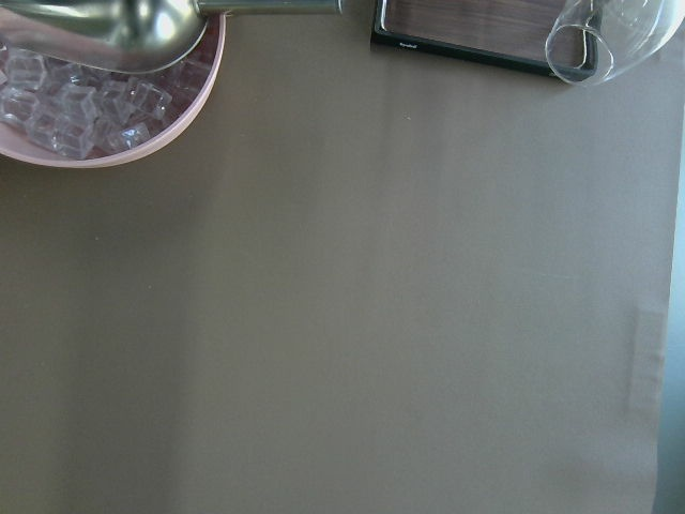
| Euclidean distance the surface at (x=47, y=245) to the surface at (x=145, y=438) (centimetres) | 17.6 |
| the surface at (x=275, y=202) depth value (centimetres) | 42.9 |
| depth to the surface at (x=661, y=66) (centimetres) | 49.0 |
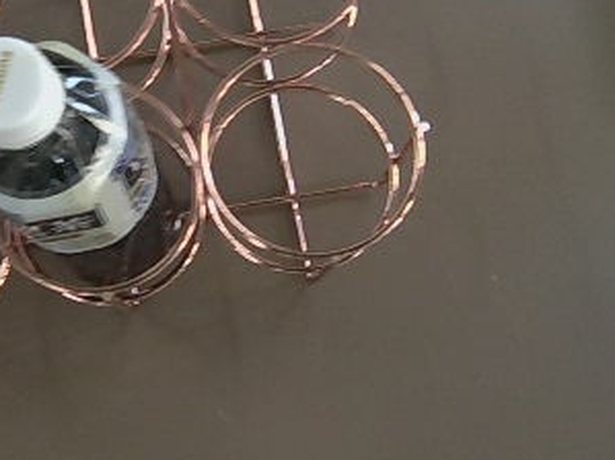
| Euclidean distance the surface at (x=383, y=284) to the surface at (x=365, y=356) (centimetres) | 3.6 |
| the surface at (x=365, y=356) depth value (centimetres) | 46.9 |
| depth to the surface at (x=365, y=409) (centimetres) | 46.6 |
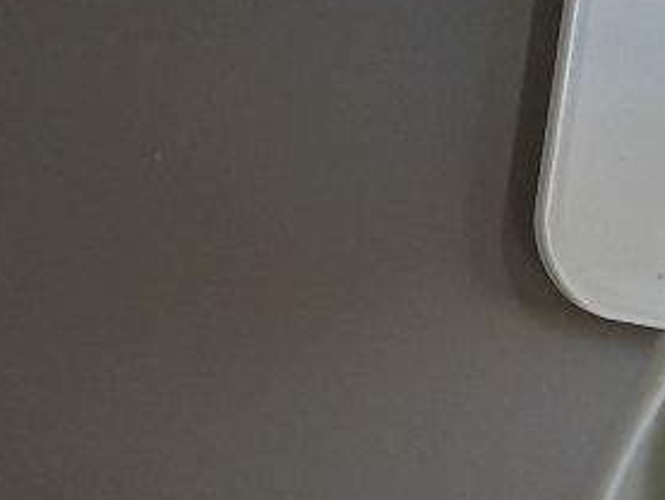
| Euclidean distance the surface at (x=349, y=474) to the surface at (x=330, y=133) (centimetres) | 11.2 |
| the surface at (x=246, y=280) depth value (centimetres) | 36.0 |
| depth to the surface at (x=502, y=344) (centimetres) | 39.2 |
